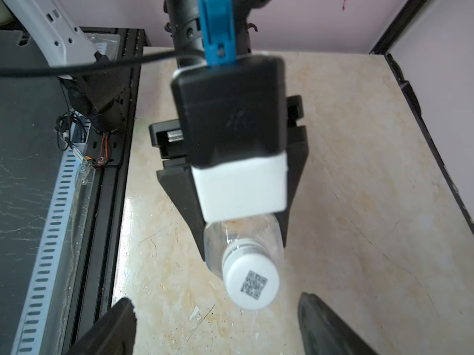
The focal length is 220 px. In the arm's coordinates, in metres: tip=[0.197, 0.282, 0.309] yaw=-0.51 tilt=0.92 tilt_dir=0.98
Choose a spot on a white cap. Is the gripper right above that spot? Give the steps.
White cap: pixel (251, 279)
Where the gripper would land: (200, 299)
Error right in the picture ≈ 0.018 m
Error up in the picture ≈ 0.012 m
Picture right, in the arm's axes = (cos(yaw), sin(yaw)) = (cos(-0.51), sin(-0.51)) = (0.873, -0.488)
Picture up, in the arm's axes = (-sin(yaw), cos(yaw)) = (0.488, 0.873)
Move = error right · picture right + error up · picture up = 0.018 · (0.873, -0.488) + 0.012 · (0.488, 0.873) = (0.022, 0.002) m
Target = tip + move = (0.197, 0.282) + (0.022, 0.002) = (0.219, 0.284) m
Length of the move = √(0.022² + 0.002²) = 0.022 m
Lined up (within 0.02 m)? 0.022 ≥ 0.02, so no
